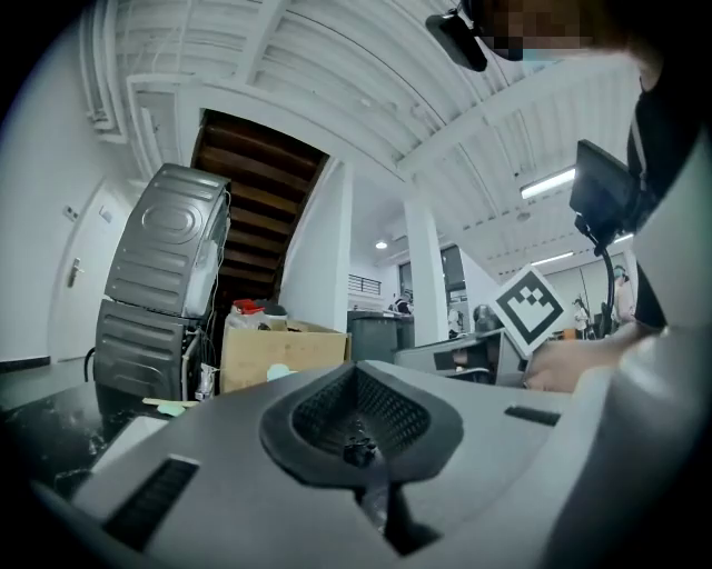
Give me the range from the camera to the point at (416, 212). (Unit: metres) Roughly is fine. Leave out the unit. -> 1.71
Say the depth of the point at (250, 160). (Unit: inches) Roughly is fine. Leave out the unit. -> 50
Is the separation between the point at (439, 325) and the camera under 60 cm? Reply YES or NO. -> NO.
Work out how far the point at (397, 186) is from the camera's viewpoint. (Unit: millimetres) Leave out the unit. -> 1662
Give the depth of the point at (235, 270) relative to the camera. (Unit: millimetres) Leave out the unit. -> 2044
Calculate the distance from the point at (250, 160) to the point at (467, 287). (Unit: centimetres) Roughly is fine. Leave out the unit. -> 710
